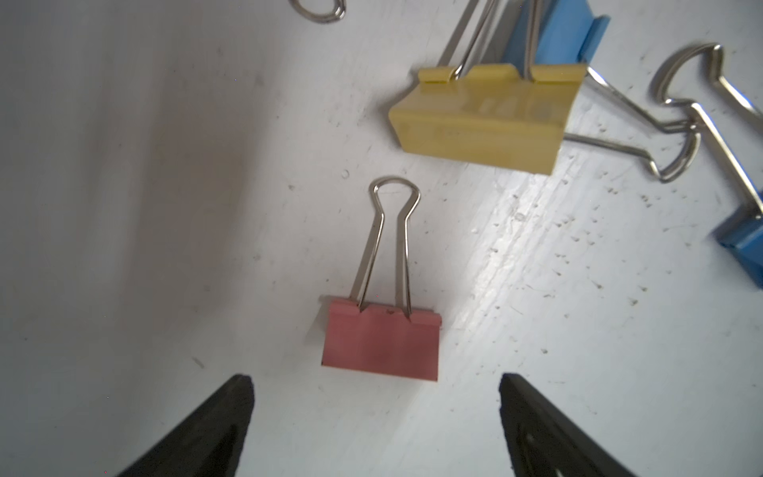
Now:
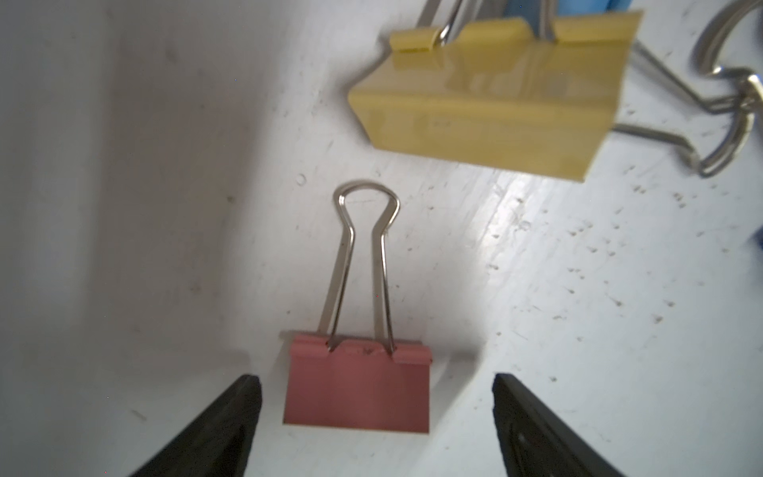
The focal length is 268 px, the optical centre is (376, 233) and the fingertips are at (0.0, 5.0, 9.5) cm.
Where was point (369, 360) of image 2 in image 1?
[391, 319]
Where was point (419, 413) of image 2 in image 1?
[430, 364]
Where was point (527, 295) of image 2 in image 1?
[521, 275]
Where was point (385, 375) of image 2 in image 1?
[403, 332]
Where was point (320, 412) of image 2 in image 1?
[350, 358]
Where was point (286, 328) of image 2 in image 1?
[324, 293]
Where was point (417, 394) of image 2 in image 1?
[428, 349]
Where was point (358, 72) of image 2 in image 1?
[394, 96]
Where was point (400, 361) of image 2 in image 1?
[416, 321]
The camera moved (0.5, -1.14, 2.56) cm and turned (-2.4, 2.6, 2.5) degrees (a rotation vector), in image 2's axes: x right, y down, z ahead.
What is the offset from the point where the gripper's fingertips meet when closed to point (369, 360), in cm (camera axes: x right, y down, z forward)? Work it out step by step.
Same point in image 1: (391, 319)
Lens distortion: small
With the camera's turn undone = (391, 319) rotated by (2.4, -2.6, -2.5) degrees = (382, 306)
Shift in y = 306 − 360 = -54 px
Pixels from centre = 306 − 233 = 73 px
Depth = (focal length × move down − pixels from centre × move ahead) ÷ shift = (268 × (-1.14) − 73 × 2.56) ÷ (-54) = (-305.52 − 186.88) ÷ (-54) = -492.4 ÷ (-54) = 9.1 cm
Right of the camera ≈ -0.2 cm
Down from the camera ≈ 4.1 cm
From the fingertips = (right, down, depth) − fingertips = (-0.2, 4.1, 9.1) − (0.0, 5.0, 9.5) = (-0.2, -0.9, -0.4) cm
Between the fingers? maybe
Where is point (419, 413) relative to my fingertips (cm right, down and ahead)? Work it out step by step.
Same point in image 1: (430, 364)
Lens distortion: small
With the camera's turn undone = (430, 364) rotated by (2.4, -2.6, -2.5) degrees = (422, 347)
Shift in y = 347 − 413 = -66 px
Pixels from centre = 347 − 233 = 114 px
Depth = (focal length × move down − pixels from centre × move ahead) ÷ shift = (268 × (-1.14) − 114 × 2.56) ÷ (-66) = (-305.52 − 291.84) ÷ (-66) = -597.36 ÷ (-66) = 9.1 cm
Right of the camera ≈ 1.5 cm
Down from the camera ≈ 5.7 cm
From the fingertips = (right, down, depth) − fingertips = (1.5, 5.7, 9.1) − (0.0, 5.0, 9.5) = (1.5, 0.7, -0.4) cm
Between the fingers? yes
